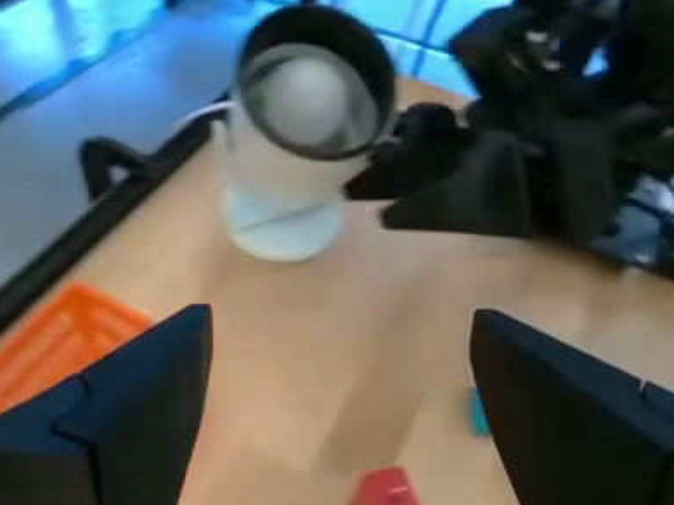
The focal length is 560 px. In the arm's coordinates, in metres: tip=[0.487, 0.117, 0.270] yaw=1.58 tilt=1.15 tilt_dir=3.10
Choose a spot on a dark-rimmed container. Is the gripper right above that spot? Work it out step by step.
Dark-rimmed container: pixel (300, 143)
Where the gripper would land: below the picture
Gap right in the picture ≈ 0.010 m
Gap up in the picture ≈ 0.249 m
Picture right, in the arm's axes = (cos(yaw), sin(yaw)) = (cos(1.58), sin(1.58)) = (-0.009, 1.000)
Picture up, in the arm's axes = (-sin(yaw), cos(yaw)) = (-1.000, -0.009)
Move = gap right * picture right + gap up * picture up = 0.010 * (-0.009, 1.000) + 0.249 * (-1.000, -0.009) = (-0.249, 0.008) m
Goal = tip + move = (0.487, 0.117) + (-0.249, 0.008) = (0.238, 0.125) m
Distance to move = sqrt((-0.249)^2 + 0.008^2) = 0.249 m
Lined up (within 0.02 m)? 0.249 >= 0.02, so no
